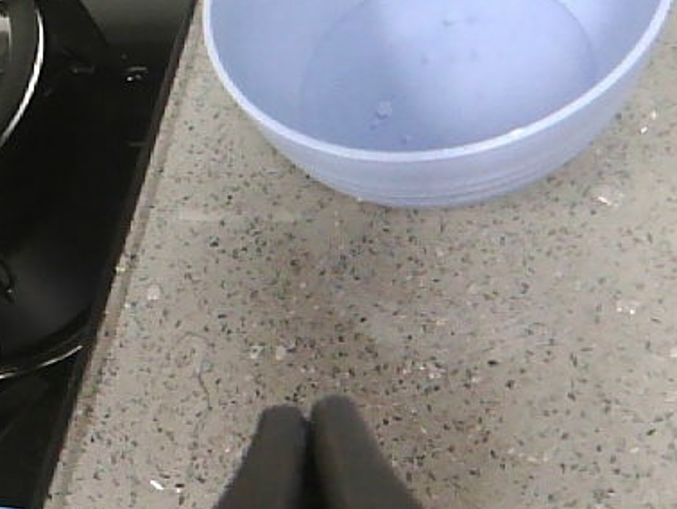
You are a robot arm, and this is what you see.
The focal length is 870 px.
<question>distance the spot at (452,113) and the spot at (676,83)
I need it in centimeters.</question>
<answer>8.1cm</answer>
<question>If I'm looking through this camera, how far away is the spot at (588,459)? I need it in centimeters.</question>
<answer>26.5cm</answer>
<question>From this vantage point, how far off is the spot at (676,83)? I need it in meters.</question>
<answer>0.324m</answer>
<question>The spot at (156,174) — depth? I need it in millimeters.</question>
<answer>351mm</answer>
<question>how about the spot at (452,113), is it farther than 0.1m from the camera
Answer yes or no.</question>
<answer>Yes</answer>
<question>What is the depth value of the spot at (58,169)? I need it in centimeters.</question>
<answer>35.8cm</answer>
